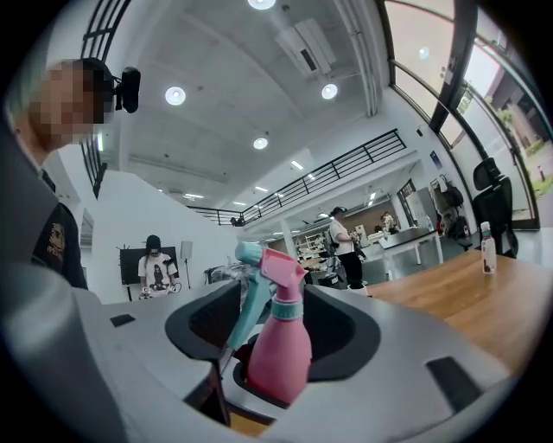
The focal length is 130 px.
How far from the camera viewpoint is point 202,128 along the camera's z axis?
120.15 inches

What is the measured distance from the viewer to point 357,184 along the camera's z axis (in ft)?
11.194

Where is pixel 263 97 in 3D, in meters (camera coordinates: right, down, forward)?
(-0.245, -3.216, 2.705)

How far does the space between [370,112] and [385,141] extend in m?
1.121

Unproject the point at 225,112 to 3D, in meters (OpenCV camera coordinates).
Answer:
(-1.308, -2.883, 2.851)

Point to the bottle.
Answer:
(282, 350)

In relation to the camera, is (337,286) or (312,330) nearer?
(312,330)

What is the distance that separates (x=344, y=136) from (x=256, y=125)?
9.786 feet

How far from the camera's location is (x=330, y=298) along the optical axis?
71 mm

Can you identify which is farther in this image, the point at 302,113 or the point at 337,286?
the point at 302,113

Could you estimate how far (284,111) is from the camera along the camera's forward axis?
3177 mm

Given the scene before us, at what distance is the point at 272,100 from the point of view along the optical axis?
2.838 m

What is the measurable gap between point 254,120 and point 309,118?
1.766 metres

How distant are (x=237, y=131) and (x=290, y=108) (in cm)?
172.8

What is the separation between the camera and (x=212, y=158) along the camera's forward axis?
4.091 meters

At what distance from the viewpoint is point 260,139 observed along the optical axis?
381.1cm

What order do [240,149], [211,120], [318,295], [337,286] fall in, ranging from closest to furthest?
[318,295] < [337,286] < [211,120] < [240,149]

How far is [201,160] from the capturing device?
13.228ft
